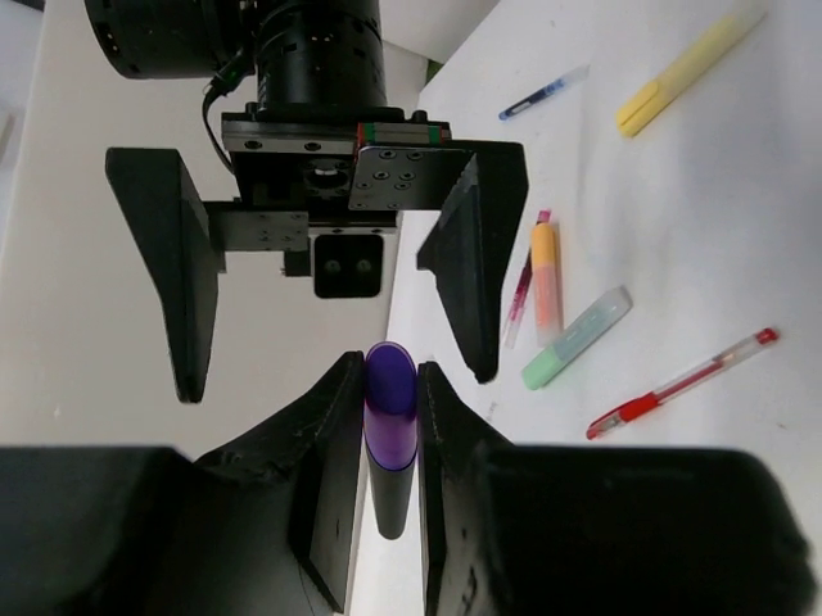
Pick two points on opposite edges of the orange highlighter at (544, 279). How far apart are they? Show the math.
Physical span ≈ 11.3 cm
Endpoints: (542, 223), (548, 344)
Apparent span = √((548 − 542)² + (344 − 223)²) = 121 px
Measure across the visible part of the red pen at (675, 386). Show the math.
Physical span ≈ 14.9 cm
Endpoints: (587, 434), (777, 332)
Apparent span = √((777 − 587)² + (434 − 332)²) = 216 px
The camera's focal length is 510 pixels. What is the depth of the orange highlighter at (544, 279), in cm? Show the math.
Depth = focal length × physical span ÷ apparent span = 510 × 11.3 ÷ 121 = 47.6 cm
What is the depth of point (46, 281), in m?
0.616
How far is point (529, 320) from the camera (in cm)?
48.5
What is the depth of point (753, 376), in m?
0.287
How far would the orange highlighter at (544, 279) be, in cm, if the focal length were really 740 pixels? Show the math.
Depth = focal length × physical span ÷ apparent span = 740 × 11.3 ÷ 121 = 69.1 cm
